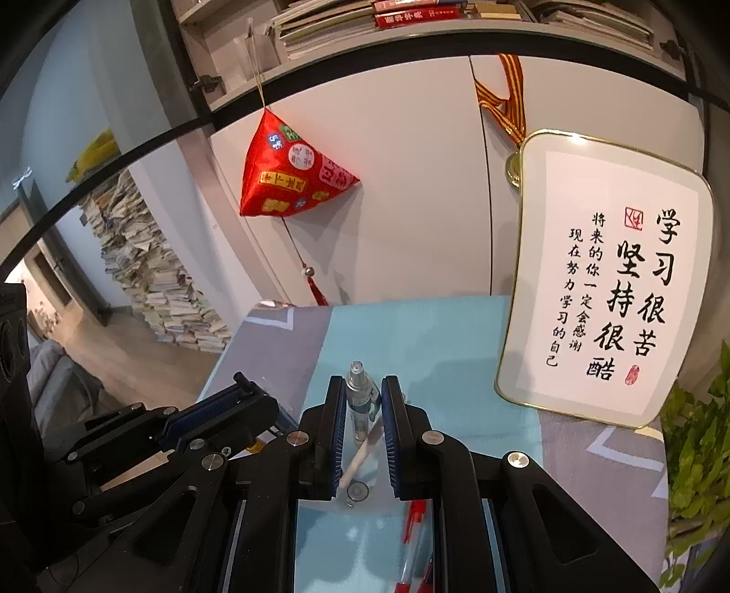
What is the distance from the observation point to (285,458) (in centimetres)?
6.9

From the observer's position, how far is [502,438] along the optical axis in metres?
0.218

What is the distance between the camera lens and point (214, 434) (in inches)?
3.92

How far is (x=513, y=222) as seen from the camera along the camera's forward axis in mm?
450

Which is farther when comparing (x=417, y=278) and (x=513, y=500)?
(x=417, y=278)

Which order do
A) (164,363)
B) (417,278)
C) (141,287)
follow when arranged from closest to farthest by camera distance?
(417,278) → (141,287) → (164,363)

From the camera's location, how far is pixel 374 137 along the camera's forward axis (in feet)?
1.325

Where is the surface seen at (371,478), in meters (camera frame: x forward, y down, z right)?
(0.225, 0.152, 0.007)

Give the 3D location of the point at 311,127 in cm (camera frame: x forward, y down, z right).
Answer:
(40.6, -32.0, -8.9)

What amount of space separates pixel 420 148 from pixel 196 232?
20.65 inches

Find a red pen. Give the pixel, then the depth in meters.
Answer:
[413,529], 0.182 meters

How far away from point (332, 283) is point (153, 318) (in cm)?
122.6

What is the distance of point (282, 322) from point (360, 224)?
254 mm

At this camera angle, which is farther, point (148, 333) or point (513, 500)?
point (148, 333)

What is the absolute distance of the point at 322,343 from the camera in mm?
368

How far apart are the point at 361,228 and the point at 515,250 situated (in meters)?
0.314

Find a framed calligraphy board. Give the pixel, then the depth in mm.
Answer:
(602, 283), 159 mm

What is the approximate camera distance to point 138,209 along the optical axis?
0.666 meters

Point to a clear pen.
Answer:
(358, 395)

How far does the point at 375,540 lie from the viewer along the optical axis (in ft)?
0.601

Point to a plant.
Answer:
(698,434)
